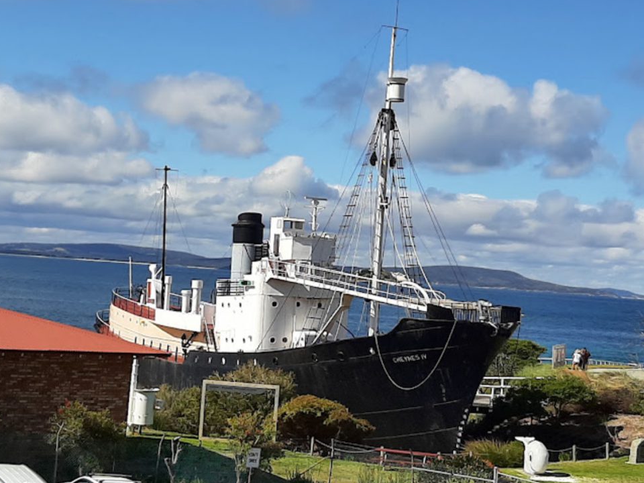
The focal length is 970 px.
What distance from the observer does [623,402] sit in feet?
129

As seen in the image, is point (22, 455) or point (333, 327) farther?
point (333, 327)

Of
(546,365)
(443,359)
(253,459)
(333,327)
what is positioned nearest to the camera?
(253,459)

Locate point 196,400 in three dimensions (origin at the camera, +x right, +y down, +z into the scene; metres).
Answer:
(-4.19, 5.29, 32.46)

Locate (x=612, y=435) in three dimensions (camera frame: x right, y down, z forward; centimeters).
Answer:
(1090, 726, 3639)

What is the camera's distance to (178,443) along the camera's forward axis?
74.0ft

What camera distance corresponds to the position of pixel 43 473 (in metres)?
21.8

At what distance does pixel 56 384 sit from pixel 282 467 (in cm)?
641

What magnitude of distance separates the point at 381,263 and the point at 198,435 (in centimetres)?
888

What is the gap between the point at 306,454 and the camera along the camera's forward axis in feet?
92.4

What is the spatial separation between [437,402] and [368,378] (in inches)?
94.0

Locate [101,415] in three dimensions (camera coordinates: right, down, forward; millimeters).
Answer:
(-5117, 4043, 22617)

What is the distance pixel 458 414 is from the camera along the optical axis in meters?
31.8

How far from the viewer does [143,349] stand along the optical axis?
24.3m

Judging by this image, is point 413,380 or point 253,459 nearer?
point 253,459

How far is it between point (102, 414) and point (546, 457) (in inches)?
480

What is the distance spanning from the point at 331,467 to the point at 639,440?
11577 millimetres

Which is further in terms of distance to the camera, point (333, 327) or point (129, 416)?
point (333, 327)

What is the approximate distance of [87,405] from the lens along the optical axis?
926 inches

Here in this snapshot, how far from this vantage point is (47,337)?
2368cm

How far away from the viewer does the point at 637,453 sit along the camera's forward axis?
2953 cm

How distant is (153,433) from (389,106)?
1437 cm

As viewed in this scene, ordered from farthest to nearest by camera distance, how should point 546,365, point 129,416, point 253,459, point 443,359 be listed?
1. point 546,365
2. point 443,359
3. point 129,416
4. point 253,459
